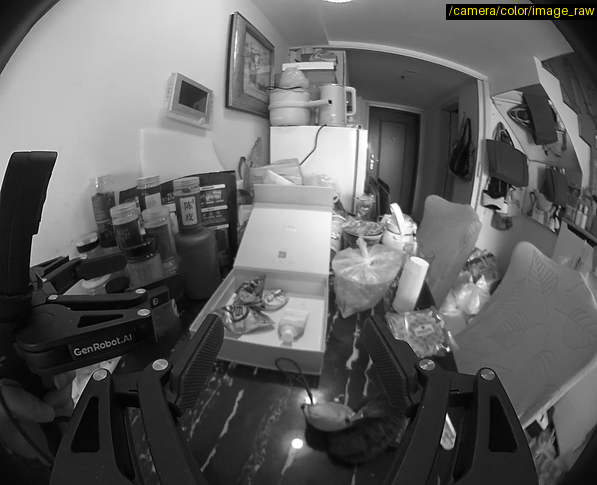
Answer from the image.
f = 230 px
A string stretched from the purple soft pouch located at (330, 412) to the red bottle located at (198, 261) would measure 38.7 centimetres.
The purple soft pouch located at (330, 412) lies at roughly 21.4 centimetres from the camera.
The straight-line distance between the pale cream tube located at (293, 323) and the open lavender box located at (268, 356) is 9.1 centimetres.
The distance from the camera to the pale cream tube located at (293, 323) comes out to 40.8 centimetres.
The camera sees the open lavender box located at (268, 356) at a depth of 33.2 centimetres.
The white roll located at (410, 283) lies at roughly 43.6 centimetres from the camera.
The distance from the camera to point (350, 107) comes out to 101.8 centimetres.
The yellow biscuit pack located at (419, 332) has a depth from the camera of 34.3 centimetres.
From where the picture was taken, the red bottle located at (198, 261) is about 46.5 centimetres away.
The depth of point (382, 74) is 182.4 centimetres.
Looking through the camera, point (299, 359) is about 32.5 centimetres away.
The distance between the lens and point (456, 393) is 6.0 centimetres.
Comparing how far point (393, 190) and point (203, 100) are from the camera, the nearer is point (203, 100).
